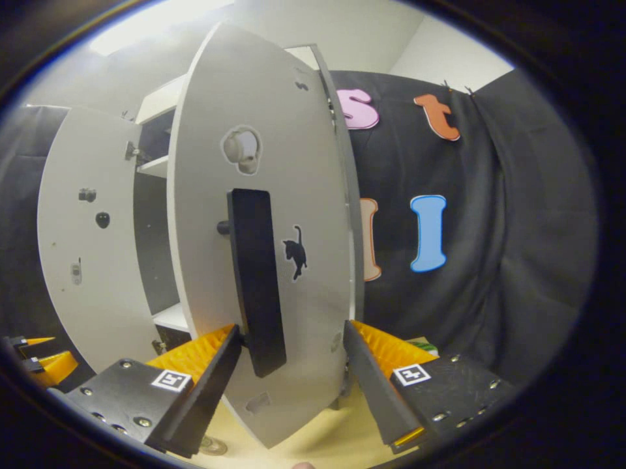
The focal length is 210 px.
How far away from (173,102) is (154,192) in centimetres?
29.7

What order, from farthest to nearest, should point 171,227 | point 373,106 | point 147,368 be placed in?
1. point 373,106
2. point 171,227
3. point 147,368

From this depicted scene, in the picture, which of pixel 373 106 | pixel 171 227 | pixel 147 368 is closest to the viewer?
pixel 147 368

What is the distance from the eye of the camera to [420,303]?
0.70 m

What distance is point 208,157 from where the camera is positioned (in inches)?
4.73

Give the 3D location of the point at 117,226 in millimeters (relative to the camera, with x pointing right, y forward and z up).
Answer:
(-430, 306, 25)

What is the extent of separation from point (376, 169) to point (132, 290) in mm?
828

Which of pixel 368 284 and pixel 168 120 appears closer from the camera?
pixel 168 120

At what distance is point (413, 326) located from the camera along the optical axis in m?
0.72

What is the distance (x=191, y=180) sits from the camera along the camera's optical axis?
11.0cm

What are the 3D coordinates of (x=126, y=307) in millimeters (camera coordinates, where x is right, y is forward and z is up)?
(-416, 299, -190)

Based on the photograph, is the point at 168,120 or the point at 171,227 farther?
the point at 168,120

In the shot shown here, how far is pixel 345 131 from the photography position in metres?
0.30

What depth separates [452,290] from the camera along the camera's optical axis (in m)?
0.68

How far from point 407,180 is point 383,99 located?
1.274 feet

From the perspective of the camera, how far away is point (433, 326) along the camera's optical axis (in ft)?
2.33

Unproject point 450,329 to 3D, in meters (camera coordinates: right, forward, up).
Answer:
(0.649, 0.702, -0.475)

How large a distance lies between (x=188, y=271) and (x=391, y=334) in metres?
0.87

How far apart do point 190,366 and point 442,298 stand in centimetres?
88.7

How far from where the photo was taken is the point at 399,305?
2.344 ft

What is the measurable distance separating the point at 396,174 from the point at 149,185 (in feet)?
2.57

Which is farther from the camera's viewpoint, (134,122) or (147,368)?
(134,122)

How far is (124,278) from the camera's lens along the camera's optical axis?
1.032 ft
